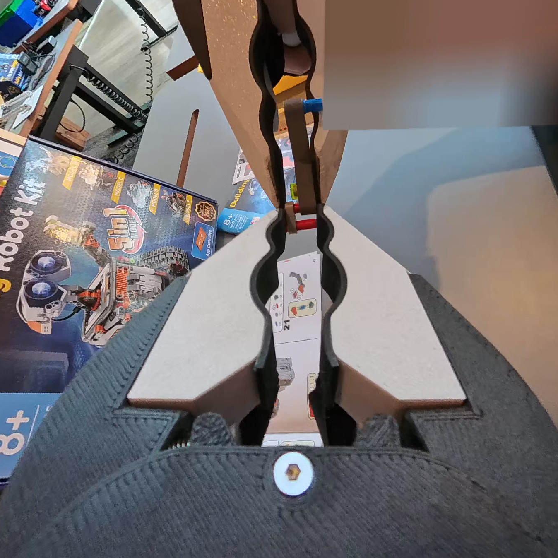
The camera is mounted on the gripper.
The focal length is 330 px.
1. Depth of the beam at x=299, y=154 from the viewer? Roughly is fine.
~5 in
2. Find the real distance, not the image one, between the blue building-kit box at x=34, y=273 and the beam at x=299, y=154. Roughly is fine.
~12 in
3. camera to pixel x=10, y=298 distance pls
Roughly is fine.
~12 in
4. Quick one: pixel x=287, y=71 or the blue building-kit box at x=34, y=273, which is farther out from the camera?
the blue building-kit box at x=34, y=273
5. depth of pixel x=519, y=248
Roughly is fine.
~11 in
